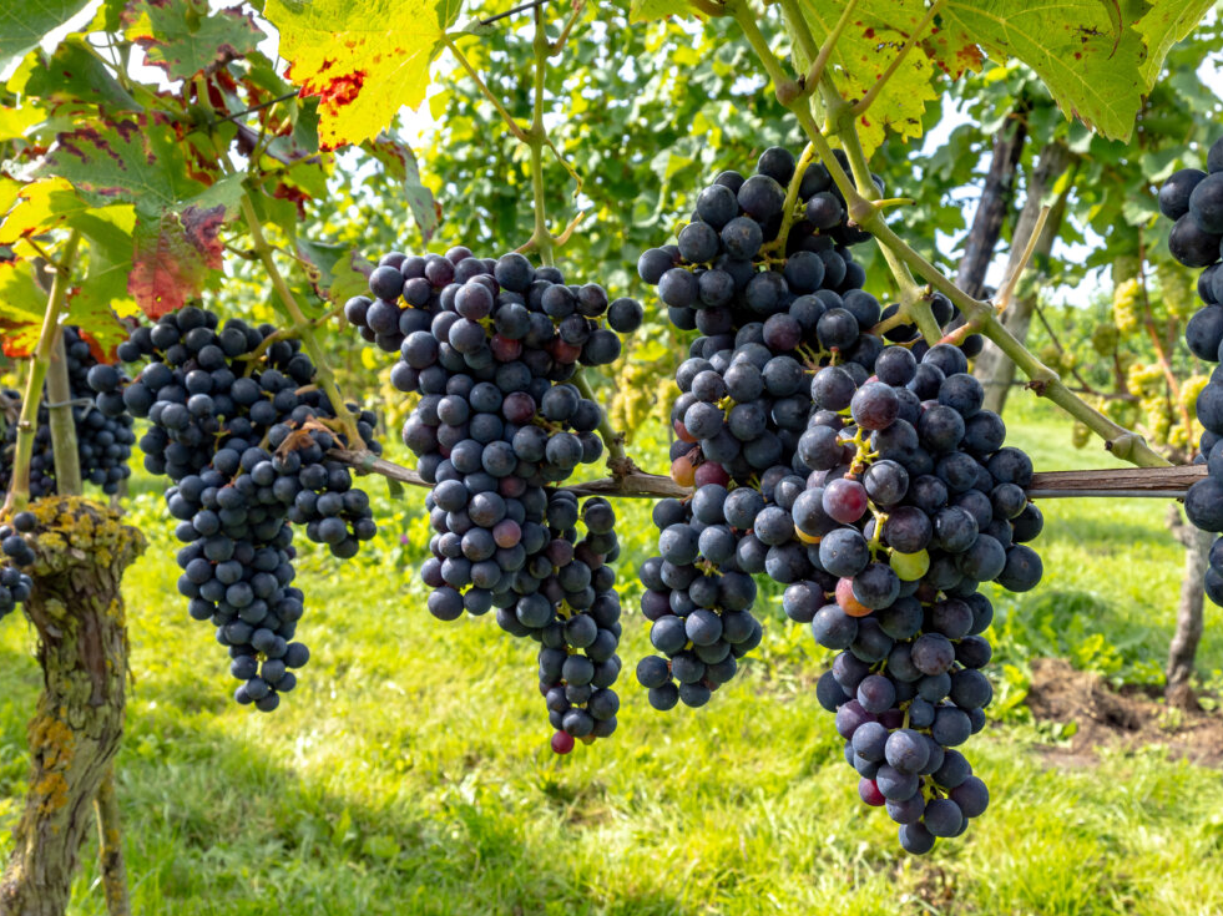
Find the distance between the grape leaf at [181, 248] and the camera.
45 centimeters.
Now find how far the grape stem at [40, 376] is from the grape leaf at [181, 248].
14 centimeters.
How long is the black grape bunch at [749, 404] at its longest point?
18 centimeters.
What's the spatial distance between the black grape bunch at [749, 404] and the green leaf at [125, 165]?
30 centimeters.
For this image, determine the depth of the black grape bunch at [749, 404].
33 centimeters.
